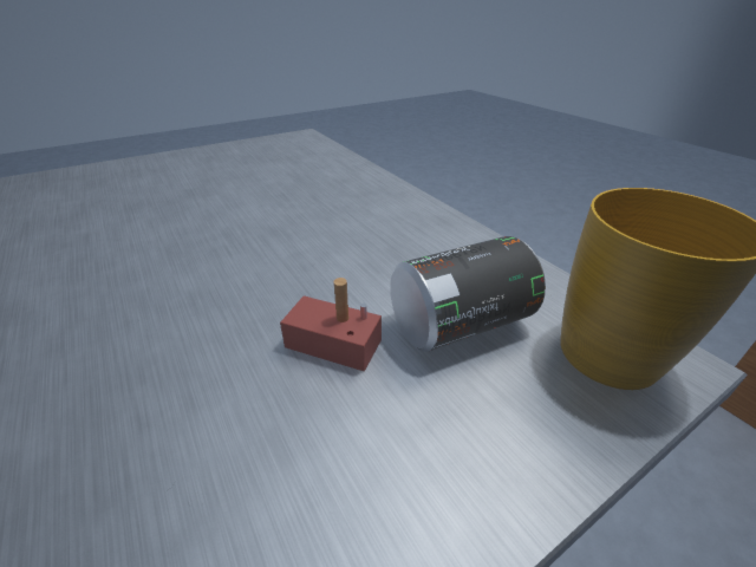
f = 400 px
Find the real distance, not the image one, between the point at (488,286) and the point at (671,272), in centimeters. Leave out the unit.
11
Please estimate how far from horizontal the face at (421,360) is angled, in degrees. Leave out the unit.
0
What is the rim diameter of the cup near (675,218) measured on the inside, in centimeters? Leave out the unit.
10
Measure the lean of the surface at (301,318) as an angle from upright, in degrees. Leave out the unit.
90
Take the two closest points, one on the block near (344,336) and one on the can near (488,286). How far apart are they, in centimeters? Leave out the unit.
2
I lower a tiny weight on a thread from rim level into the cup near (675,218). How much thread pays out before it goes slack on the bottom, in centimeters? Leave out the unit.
12
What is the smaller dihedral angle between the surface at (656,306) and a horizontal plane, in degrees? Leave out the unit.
87
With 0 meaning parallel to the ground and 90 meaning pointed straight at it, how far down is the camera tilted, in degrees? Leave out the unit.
36
